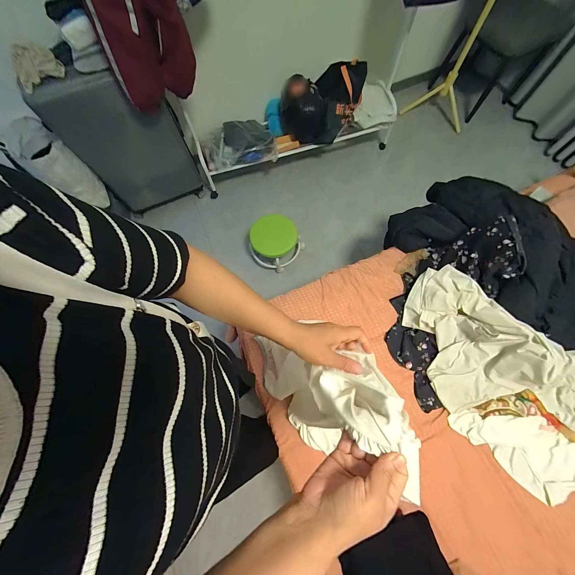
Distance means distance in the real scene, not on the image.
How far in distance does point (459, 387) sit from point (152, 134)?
5.315ft

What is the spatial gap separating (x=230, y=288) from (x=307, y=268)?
109.0cm

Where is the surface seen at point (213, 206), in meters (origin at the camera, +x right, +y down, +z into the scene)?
(-0.514, -0.562, 1.695)

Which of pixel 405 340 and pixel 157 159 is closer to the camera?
pixel 405 340

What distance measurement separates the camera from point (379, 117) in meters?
1.489

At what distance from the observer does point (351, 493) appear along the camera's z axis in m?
0.239

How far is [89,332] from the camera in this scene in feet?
0.601

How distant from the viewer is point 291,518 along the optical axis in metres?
0.250

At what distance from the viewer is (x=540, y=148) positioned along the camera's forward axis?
1.715 meters

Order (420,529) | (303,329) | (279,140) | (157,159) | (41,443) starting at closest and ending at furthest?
(41,443) < (303,329) < (420,529) < (157,159) < (279,140)

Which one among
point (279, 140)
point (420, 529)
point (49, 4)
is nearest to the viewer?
point (420, 529)

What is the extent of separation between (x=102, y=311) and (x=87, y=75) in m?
1.348

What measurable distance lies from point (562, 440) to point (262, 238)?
132.1cm

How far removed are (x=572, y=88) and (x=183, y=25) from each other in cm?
217.2

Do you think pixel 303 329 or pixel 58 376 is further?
pixel 303 329

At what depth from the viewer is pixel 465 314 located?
0.720 metres

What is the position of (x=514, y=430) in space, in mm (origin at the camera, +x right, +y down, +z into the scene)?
(634, 399, 687)

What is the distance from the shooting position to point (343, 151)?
1751mm

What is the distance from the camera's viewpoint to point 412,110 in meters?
1.847

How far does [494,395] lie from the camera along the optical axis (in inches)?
27.28

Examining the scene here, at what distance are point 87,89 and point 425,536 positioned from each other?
6.220ft

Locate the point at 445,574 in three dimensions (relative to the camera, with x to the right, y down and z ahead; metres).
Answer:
(0.371, 0.673, 0.575)

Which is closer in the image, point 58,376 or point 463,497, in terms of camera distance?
point 58,376
